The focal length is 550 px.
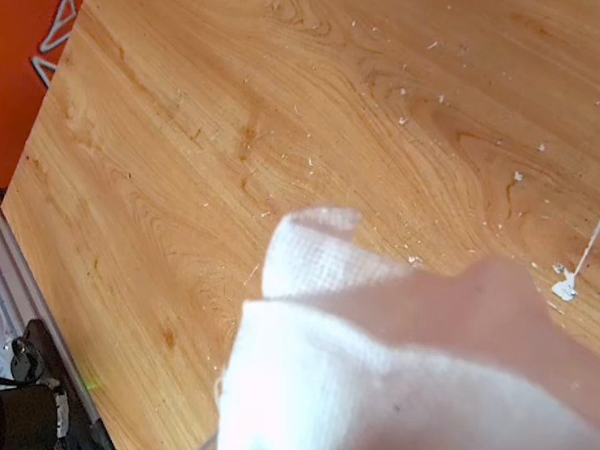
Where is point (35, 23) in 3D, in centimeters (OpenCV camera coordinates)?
(-32.1, -22.9, 64.7)

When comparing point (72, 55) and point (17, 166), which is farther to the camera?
point (17, 166)

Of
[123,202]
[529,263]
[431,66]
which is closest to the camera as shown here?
[529,263]

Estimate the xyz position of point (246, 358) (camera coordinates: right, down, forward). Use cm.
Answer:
(-1.0, 2.2, 10.2)

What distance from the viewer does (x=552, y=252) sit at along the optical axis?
0.285 metres

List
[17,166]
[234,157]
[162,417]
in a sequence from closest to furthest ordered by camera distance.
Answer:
[234,157] < [162,417] < [17,166]

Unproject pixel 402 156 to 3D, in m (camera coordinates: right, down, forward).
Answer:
(0.064, -0.041, 0.343)

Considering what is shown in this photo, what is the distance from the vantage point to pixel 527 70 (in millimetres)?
297

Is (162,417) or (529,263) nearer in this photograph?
(529,263)

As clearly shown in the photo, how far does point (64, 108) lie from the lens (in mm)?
617

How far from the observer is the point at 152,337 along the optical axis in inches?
19.21

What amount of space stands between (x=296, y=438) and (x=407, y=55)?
11.65 inches

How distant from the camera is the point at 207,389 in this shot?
17.30 inches

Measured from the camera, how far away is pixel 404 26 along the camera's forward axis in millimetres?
347

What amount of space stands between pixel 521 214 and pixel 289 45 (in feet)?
0.686

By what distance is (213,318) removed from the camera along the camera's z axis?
1.443 feet

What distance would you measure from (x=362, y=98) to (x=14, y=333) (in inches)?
20.04

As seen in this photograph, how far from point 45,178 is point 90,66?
0.443 feet

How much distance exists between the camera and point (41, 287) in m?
0.617

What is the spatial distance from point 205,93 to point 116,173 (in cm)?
13.9

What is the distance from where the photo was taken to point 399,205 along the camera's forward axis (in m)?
0.342

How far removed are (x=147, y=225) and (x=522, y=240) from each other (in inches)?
13.15

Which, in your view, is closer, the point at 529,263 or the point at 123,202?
the point at 529,263
